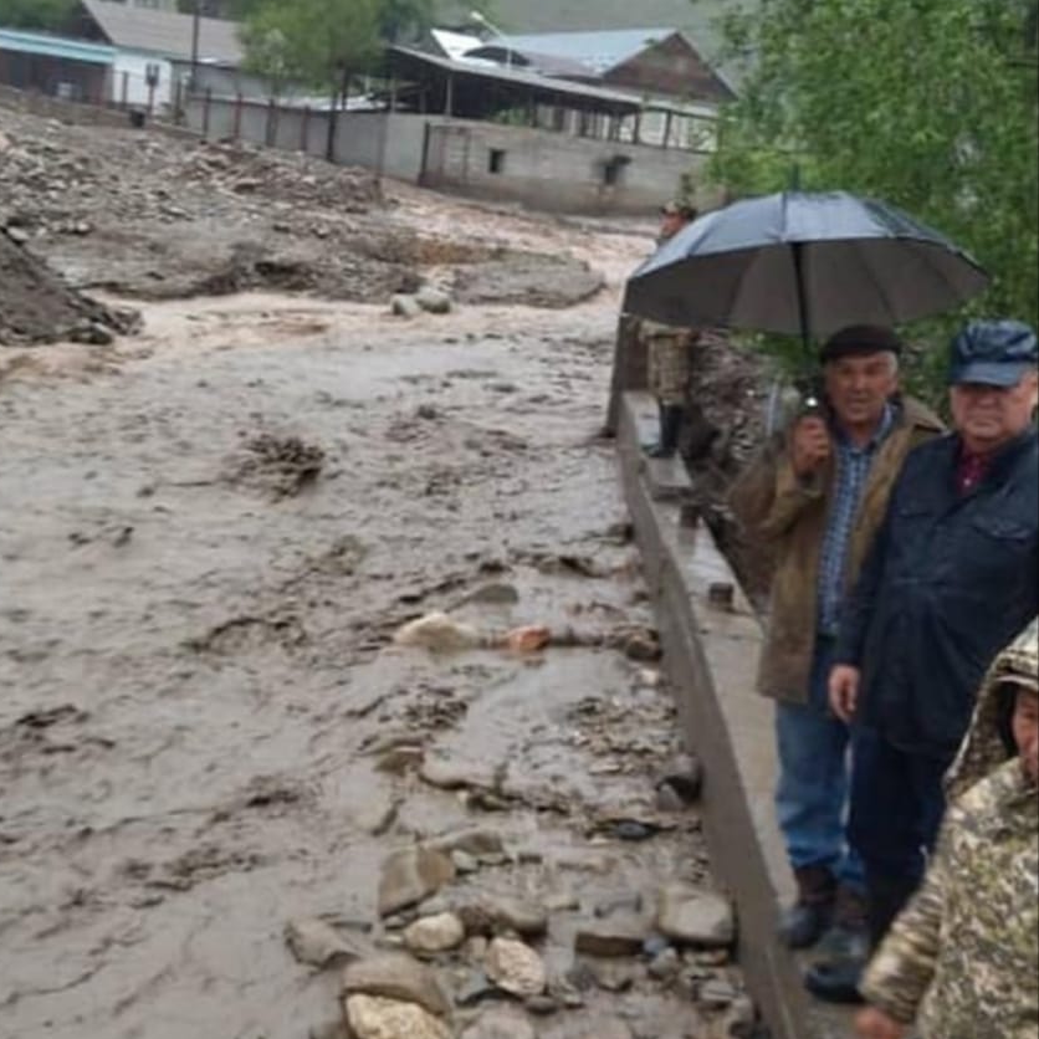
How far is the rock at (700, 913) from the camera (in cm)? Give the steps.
Edges: (655, 917), (733, 917)
Physical span ≈ 24.6 cm
Span in the image = 733 - 655 = 78 px
Focal length ≈ 1450 px
Distance = focal length × physical span / span in the image = 1450 × 24.6 / 78 = 457.3 cm
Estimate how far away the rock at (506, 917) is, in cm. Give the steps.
Edges: (454, 910), (547, 920)
Physical span ≈ 29.9 cm
Span in the image = √((547 - 454)² + (920 - 910)²) = 94 px
Distance = focal length × physical span / span in the image = 1450 × 29.9 / 94 = 461.2 cm
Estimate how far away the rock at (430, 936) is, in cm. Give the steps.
Edges: (402, 937), (465, 937)
Physical span ≈ 19.6 cm
Span in the image = 465 - 402 = 63 px
Distance = focal length × physical span / span in the image = 1450 × 19.6 / 63 = 451.1 cm
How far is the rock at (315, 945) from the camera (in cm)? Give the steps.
Edges: (284, 930), (354, 957)
Physical span ≈ 23.6 cm
Span in the image = √((354 - 284)² + (957 - 930)²) = 75 px
Distance = focal length × physical span / span in the image = 1450 × 23.6 / 75 = 456.3 cm
